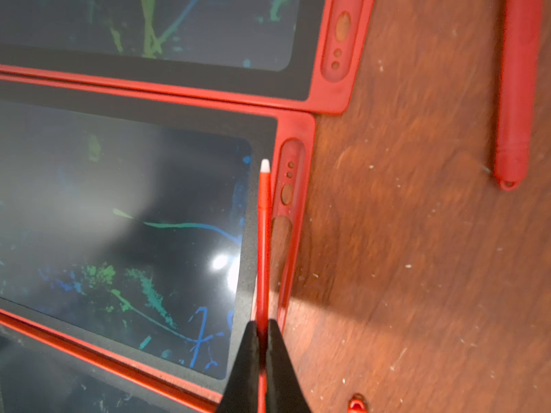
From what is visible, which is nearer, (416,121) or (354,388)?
(416,121)

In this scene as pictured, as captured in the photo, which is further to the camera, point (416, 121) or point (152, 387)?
point (152, 387)

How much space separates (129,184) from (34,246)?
8.1 cm

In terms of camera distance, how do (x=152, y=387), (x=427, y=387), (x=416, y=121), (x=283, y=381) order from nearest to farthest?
1. (x=283, y=381)
2. (x=416, y=121)
3. (x=427, y=387)
4. (x=152, y=387)

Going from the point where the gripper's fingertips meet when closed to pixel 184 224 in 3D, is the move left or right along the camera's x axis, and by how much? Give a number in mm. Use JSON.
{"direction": "left", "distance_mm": 40}

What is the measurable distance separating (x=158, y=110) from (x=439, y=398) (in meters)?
0.172

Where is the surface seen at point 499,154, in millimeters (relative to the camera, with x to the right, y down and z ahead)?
(75, -17, 82)

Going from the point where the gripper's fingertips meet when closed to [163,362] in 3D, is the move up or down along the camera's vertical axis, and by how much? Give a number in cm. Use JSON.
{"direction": "down", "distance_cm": 3.4}

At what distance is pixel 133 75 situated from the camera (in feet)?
0.324

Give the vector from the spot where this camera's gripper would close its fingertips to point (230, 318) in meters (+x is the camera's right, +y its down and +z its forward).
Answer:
(-0.019, 0.003, 0.021)

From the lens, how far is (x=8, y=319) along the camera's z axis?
0.495 feet

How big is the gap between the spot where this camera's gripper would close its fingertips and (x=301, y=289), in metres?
0.024

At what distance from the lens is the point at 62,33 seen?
100 millimetres

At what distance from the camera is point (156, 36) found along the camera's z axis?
3.69 inches

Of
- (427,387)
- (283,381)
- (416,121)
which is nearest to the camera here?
(283,381)

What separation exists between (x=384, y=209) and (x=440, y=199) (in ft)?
0.064

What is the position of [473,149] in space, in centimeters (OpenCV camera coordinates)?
(7.0, -1.9, 8.5)

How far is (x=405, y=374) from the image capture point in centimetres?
10.7

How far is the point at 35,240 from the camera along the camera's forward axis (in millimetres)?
130

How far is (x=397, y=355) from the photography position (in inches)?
4.17

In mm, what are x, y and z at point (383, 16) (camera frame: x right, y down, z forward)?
(37, -61, 81)

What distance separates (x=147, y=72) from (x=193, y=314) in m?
0.110

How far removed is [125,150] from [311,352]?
0.419ft

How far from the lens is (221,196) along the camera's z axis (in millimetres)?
104

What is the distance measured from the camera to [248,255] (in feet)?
0.352

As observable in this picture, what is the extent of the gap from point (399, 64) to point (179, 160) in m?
0.094

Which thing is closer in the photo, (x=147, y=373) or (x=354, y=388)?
(x=354, y=388)
